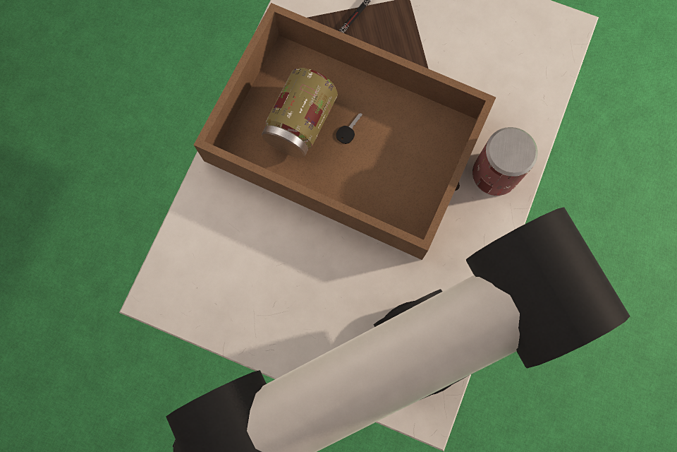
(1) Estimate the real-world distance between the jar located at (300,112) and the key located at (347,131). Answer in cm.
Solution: Around 10 centimetres, point to point.
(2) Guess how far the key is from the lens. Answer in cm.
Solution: Close to 105 centimetres.
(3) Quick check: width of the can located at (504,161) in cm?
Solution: Just about 7 centimetres.
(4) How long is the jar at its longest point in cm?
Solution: Around 13 centimetres long.
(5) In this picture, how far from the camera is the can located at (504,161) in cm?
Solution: That's 93 centimetres.
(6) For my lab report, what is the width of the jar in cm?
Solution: Approximately 8 centimetres.
